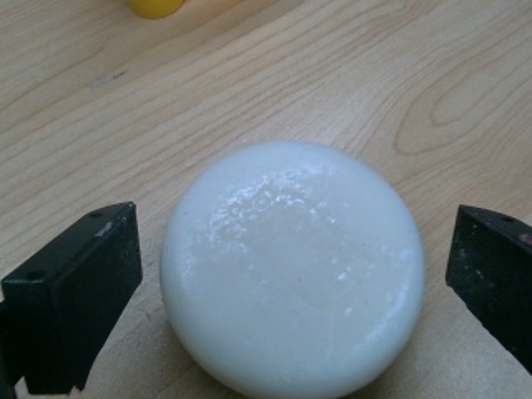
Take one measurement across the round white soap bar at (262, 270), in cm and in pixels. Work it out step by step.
Real size ≈ 6.2 cm
Opposite edges: (162, 270), (423, 270)
Size in pixels = 423 - 162 = 261 px
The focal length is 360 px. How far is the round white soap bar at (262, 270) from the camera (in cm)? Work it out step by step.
Depth = focal length · real size / size in pixels = 360 · 6.2 / 261 = 8.6 cm
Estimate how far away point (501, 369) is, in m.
0.10
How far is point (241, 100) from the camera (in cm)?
15.2
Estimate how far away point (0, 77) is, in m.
0.16
